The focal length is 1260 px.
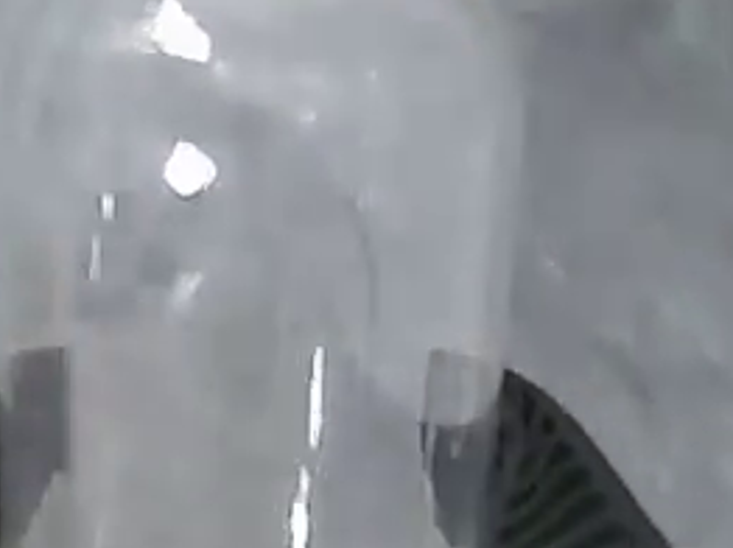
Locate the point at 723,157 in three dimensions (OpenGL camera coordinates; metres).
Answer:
(0.076, 0.025, -0.273)

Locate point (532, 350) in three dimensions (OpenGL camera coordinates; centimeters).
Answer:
(3.6, -1.6, -27.5)

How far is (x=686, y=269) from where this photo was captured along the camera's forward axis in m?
0.278

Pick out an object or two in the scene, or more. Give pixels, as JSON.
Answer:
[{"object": "uncapped bottle", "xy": [258, 132]}]

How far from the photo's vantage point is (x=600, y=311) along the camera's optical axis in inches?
10.88

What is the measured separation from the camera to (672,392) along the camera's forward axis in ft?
0.934

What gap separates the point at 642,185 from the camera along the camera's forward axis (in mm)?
271

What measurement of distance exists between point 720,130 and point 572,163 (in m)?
0.033

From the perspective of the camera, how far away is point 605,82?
264mm

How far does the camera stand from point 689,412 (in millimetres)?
287

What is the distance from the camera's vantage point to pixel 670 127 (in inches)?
10.59

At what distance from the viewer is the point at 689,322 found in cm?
28.1
